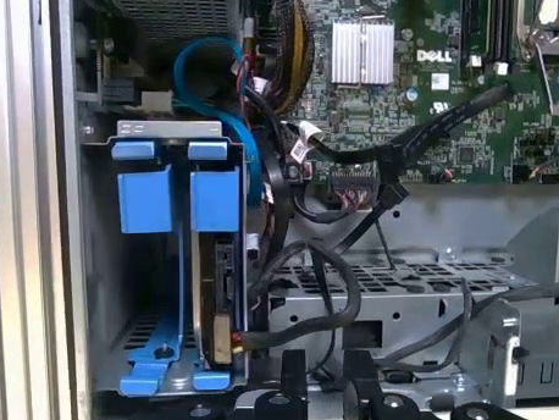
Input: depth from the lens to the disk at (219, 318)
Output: About 21.1 cm from the camera.
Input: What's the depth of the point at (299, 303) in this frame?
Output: The depth is 27.5 cm.
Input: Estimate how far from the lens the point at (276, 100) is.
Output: Its depth is about 28.2 cm.
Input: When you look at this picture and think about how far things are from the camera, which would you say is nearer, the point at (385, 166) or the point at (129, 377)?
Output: The point at (129, 377) is the nearer one.
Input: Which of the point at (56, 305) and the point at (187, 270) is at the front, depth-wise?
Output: The point at (187, 270) is in front.
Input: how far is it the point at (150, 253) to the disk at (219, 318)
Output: My estimate is 14.0 cm.
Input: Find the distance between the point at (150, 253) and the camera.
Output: Looks like 33.5 cm.
